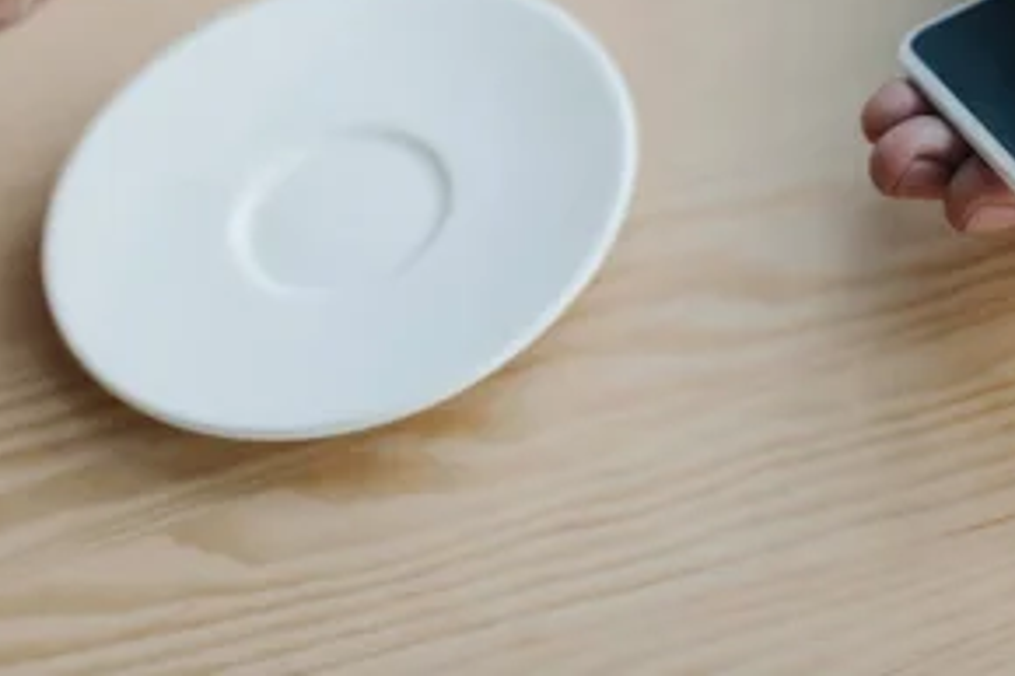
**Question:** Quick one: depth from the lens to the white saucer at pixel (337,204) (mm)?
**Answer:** about 803mm

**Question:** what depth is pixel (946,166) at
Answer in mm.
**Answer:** about 749mm

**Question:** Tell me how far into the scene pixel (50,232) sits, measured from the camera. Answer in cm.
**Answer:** about 80.1cm

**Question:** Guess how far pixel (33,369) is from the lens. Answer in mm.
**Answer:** about 784mm

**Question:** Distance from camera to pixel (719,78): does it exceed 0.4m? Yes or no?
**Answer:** yes

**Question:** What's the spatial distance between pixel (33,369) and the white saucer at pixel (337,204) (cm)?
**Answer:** about 8.6cm

